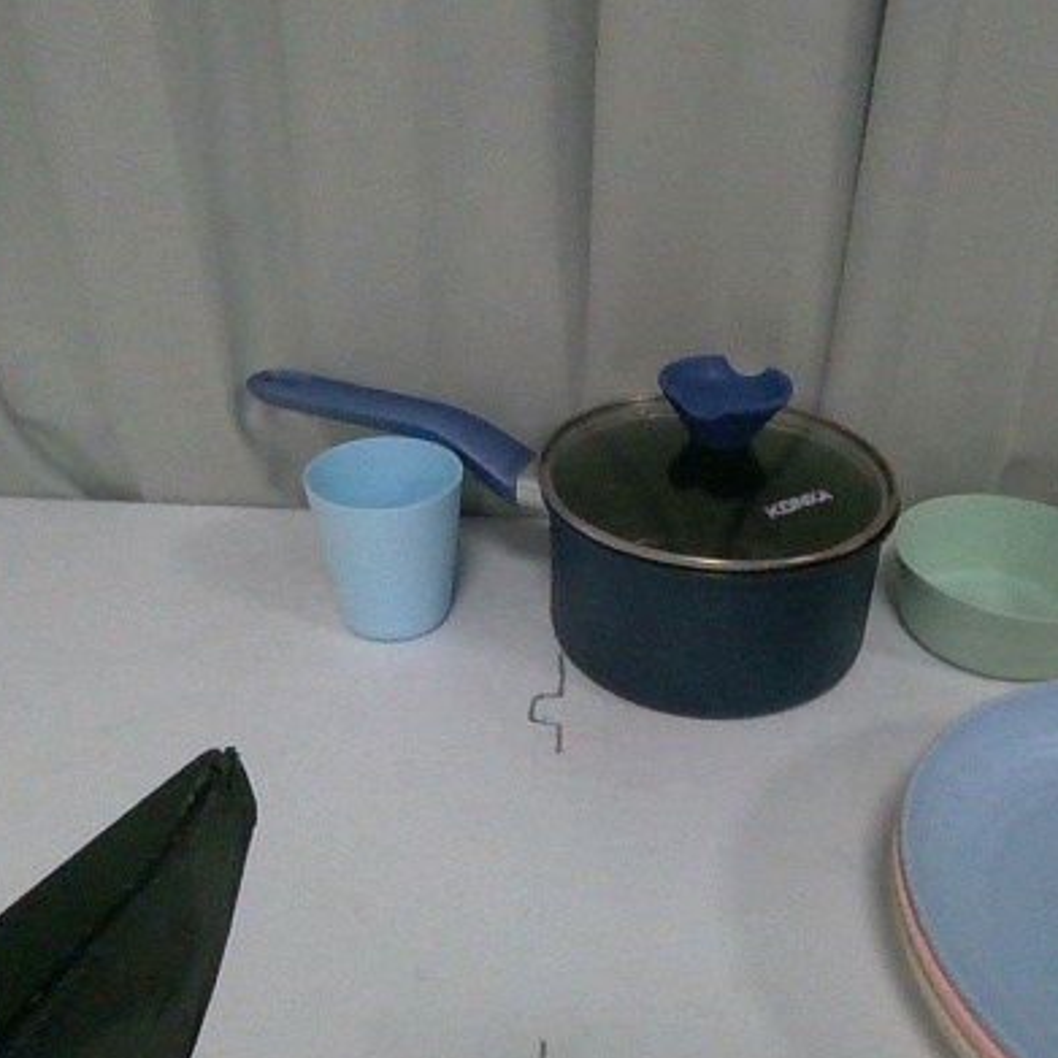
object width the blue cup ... 6.5 centimeters
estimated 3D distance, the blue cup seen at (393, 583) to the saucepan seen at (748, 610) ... 17.5 centimeters
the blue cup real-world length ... 10.4 centimeters
